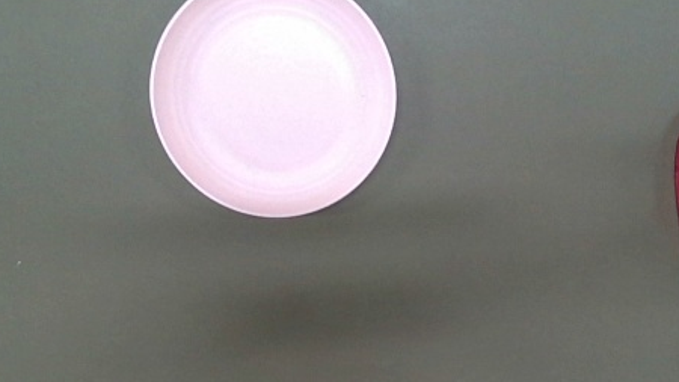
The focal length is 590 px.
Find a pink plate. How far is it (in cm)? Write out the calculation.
Location: (272, 76)
Edge pixels: (151, 92), (396, 92)
Size in pixels = 396 - 151 = 245 px
Real size ≈ 19.8 cm
Distance = focal length · real size / size in pixels = 590 · 19.8 / 245 = 47.7 cm
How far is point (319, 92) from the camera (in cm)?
49.4
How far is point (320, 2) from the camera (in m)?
0.472
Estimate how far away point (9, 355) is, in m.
0.538
